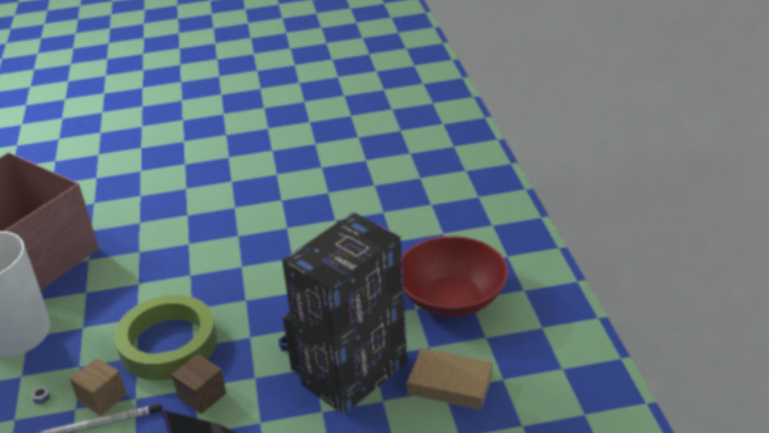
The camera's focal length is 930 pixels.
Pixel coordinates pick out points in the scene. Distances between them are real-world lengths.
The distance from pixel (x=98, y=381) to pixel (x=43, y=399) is 7 centimetres.
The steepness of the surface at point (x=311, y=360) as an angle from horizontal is 90°.
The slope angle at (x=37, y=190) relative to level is 90°.
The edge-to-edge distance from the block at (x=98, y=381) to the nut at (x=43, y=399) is 3 centimetres.
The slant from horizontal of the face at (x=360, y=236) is 0°.
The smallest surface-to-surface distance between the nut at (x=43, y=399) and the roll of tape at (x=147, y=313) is 8 centimetres.
